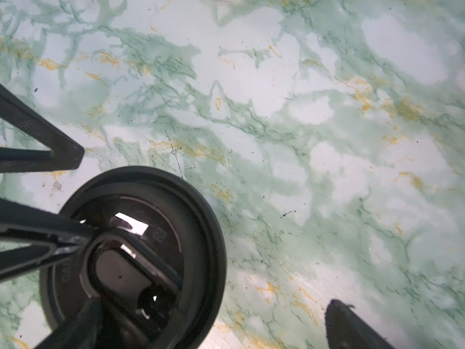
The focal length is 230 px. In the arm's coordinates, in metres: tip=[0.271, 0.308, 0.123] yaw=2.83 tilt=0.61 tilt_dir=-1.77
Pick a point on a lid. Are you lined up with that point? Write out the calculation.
Lid: pixel (134, 273)
Going straight down, the gripper lands at: (207, 311)
Offset right in the image ~ -0.029 m
Offset up in the image ~ 0.016 m
Image right, in the arm's axes = (cos(yaw), sin(yaw)) = (cos(2.83), sin(2.83)) = (-0.952, 0.307)
Image up, in the arm's axes = (-sin(yaw), cos(yaw)) = (-0.307, -0.952)
Move = offset right * image right + offset up * image up = -0.029 * (-0.952, 0.307) + 0.016 * (-0.307, -0.952) = (0.023, -0.024) m
Target = tip + move = (0.271, 0.308) + (0.023, -0.024) = (0.294, 0.284) m
Length of the move = sqrt(0.023**2 + (-0.024)**2) = 0.033 m
Lined up (within 0.02 m)? 0.033 >= 0.02, so no
